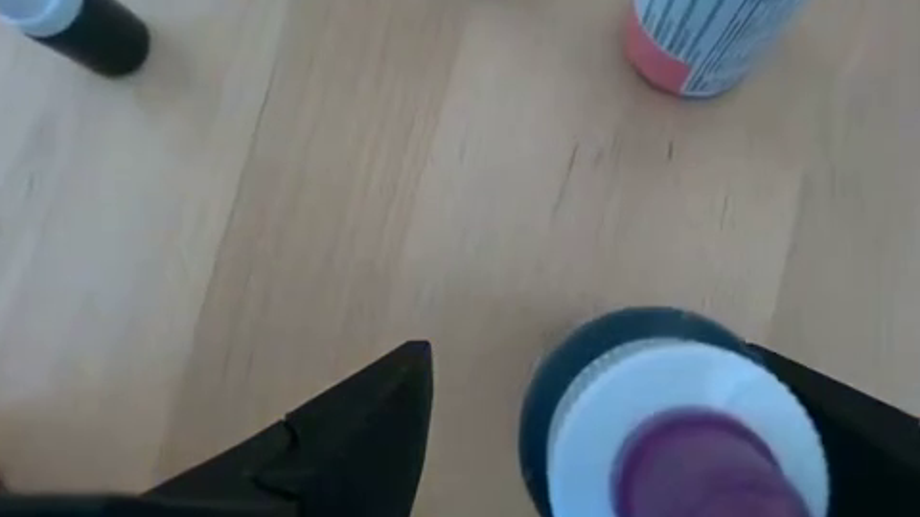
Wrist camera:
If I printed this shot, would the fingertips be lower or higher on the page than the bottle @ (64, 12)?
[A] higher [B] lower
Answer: B
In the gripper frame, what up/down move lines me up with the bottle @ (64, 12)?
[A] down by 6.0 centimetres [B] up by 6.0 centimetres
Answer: B
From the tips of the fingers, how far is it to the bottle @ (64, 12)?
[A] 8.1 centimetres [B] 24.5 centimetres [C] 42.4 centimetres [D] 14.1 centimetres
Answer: D
